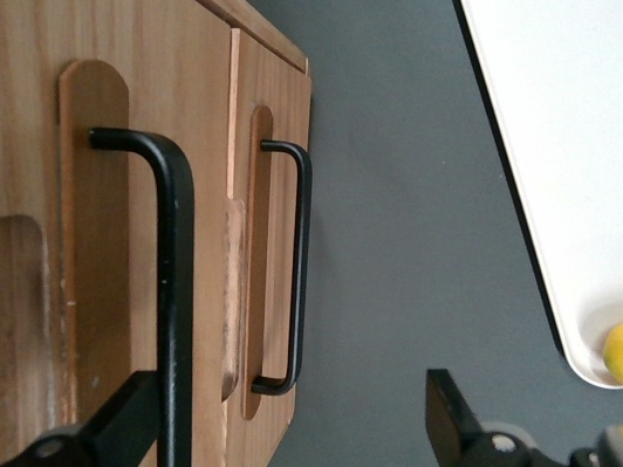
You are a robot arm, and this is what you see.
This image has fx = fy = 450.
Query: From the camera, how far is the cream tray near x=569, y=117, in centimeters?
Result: Approx. 34.9 cm
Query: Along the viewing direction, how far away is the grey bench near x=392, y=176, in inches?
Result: Approx. 15.5 in
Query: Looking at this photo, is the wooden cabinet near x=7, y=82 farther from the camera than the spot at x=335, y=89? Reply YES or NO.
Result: NO
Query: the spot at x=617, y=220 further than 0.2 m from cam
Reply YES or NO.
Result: YES
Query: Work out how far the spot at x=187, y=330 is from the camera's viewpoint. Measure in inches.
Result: Approx. 6.0 in
